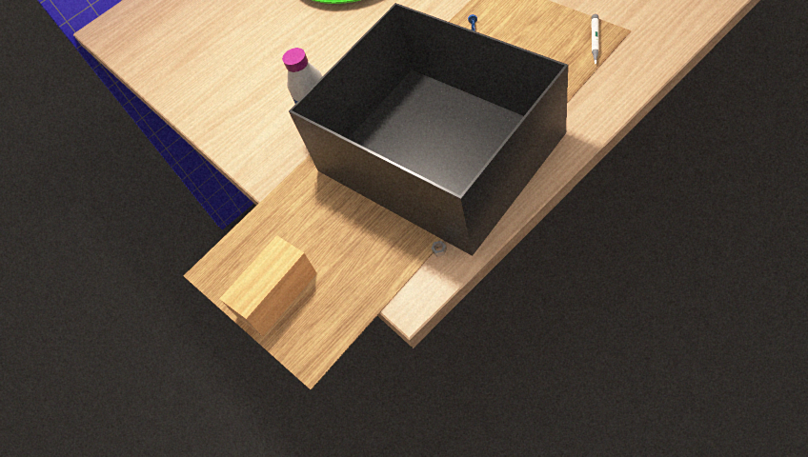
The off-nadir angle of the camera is 34°.
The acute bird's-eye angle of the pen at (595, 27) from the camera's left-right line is 81°.
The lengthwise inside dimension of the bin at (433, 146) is 254 mm.
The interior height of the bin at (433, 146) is 119 mm.
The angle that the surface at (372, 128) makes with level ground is 0°.
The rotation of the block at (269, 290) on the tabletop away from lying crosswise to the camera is 52°.
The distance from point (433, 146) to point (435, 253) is 171 mm.
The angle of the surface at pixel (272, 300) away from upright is 0°.
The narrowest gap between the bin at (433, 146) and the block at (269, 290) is 121 mm.
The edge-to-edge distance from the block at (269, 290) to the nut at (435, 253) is 146 mm.
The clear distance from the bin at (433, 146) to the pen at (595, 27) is 122 mm.
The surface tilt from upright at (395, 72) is 0°.
